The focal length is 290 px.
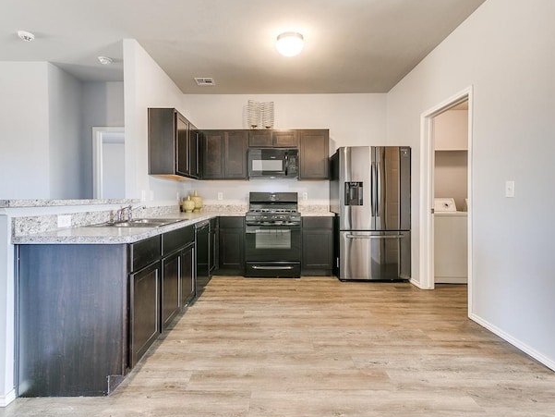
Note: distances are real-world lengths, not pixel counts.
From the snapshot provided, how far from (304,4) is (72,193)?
3.56 m

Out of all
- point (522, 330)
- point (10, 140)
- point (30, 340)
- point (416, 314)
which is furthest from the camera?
point (10, 140)

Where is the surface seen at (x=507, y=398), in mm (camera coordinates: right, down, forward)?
(1222, 1011, 1583)

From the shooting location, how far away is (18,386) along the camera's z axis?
60.3 inches

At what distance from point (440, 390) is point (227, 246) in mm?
2842

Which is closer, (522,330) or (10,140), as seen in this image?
(522,330)

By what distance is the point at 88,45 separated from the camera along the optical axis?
2.98 metres

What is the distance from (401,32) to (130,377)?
353 cm

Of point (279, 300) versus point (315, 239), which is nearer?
point (279, 300)

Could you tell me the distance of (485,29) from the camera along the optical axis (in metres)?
2.37

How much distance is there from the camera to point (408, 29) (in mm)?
2705

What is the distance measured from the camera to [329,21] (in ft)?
8.37

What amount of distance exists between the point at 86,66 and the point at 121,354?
350 centimetres

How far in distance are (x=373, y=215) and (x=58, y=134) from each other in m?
4.07

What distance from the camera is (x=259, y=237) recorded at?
3862mm

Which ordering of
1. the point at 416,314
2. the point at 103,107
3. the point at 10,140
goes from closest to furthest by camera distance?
the point at 416,314
the point at 10,140
the point at 103,107

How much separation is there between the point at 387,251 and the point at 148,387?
299cm

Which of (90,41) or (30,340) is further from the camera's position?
(90,41)

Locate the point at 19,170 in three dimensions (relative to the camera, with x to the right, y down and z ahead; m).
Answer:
(-3.06, -0.45, 3.38)

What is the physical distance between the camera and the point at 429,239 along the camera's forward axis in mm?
3410

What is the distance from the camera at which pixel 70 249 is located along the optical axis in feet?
5.01

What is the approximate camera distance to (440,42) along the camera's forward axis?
2.98m

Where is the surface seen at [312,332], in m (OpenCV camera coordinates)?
(0.28, 0.98, 2.31)
